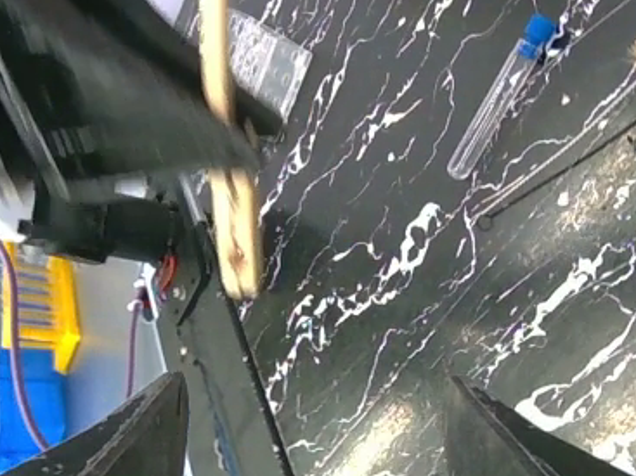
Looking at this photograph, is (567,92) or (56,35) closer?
(56,35)

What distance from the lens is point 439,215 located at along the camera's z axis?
382 mm

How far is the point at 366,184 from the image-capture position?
17.50 inches

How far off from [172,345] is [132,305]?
0.404 ft

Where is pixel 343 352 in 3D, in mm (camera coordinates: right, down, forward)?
(17, 73, 429)

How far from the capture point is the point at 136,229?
0.653m

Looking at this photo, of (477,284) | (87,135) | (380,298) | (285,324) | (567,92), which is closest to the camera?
(87,135)

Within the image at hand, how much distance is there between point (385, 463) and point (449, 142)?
0.185 m

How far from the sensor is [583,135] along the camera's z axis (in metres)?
0.312

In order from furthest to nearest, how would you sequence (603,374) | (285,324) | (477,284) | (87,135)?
(285,324), (477,284), (603,374), (87,135)

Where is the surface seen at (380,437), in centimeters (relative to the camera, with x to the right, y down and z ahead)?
(3.6, 11.6, 38.4)

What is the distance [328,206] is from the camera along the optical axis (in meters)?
0.477

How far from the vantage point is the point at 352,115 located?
1.556 feet

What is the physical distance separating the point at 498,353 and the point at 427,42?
0.655ft

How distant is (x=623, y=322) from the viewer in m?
0.277

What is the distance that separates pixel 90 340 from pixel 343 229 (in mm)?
550

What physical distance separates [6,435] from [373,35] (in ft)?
2.358

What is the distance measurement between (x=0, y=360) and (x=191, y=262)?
1.466ft

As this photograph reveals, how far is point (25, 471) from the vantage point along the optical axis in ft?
0.291

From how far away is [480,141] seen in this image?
0.362 metres

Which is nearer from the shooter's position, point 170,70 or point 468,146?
point 170,70

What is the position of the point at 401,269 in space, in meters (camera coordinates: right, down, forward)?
(0.049, 0.019, 0.400)

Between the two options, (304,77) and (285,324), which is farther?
(304,77)
